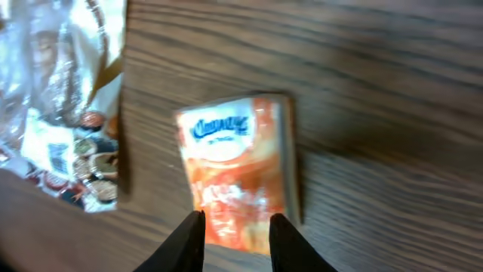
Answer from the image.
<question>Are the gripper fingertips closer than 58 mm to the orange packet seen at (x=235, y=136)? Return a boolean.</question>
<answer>True</answer>
